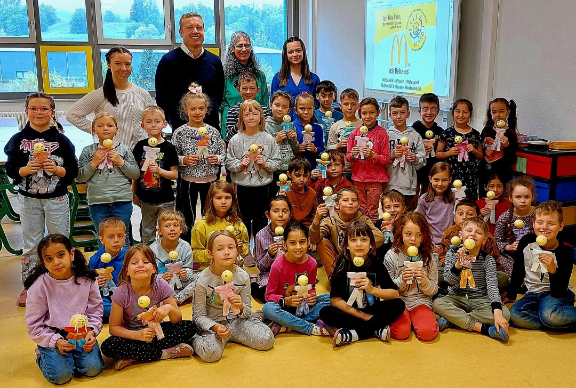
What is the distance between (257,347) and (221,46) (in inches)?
289

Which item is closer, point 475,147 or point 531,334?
point 531,334

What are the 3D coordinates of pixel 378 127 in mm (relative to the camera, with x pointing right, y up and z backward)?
(822, 600, -4914)

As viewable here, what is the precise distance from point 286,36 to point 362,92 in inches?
95.6

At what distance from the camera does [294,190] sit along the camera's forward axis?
4.67 meters

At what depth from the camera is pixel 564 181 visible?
484 cm

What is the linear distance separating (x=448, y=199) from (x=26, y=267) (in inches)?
132

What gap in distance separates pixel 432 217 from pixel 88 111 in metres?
2.98

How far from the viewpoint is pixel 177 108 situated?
4848 millimetres

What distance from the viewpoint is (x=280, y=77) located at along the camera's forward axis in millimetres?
5504

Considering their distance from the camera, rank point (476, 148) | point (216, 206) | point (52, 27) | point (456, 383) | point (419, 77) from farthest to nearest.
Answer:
point (52, 27) → point (419, 77) → point (476, 148) → point (216, 206) → point (456, 383)

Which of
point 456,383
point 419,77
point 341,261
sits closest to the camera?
point 456,383

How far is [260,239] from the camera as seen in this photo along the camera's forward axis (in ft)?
14.0

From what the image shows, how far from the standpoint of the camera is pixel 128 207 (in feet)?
14.1

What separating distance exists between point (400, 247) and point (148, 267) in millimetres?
1671

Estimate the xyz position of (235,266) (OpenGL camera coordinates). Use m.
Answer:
(-0.33, -0.46, -3.44)

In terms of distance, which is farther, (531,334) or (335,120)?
(335,120)

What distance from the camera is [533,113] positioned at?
5.59 meters

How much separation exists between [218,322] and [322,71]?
7.54 meters

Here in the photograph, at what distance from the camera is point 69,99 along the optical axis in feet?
29.3

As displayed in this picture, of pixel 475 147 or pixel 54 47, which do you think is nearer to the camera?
pixel 475 147

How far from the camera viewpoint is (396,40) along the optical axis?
24.5 ft

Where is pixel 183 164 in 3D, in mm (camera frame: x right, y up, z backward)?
(-863, 241, -4500)
